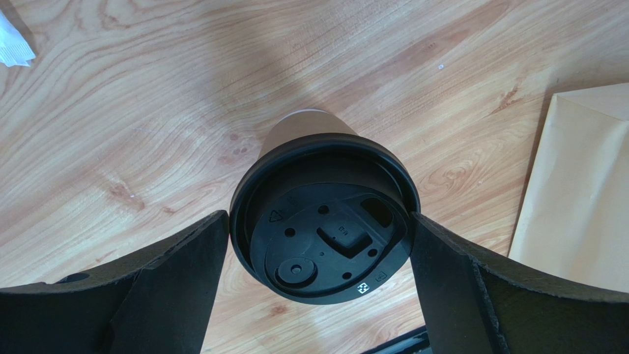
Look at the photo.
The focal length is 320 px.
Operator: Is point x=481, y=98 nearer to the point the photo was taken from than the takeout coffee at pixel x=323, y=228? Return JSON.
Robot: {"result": false}
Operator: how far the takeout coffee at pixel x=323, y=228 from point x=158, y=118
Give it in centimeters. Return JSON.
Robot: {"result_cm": 14.0}
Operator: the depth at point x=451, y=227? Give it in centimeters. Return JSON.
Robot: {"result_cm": 28.1}
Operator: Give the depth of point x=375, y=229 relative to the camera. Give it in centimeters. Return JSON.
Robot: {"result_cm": 13.6}
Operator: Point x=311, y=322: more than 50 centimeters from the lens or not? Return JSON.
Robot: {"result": false}
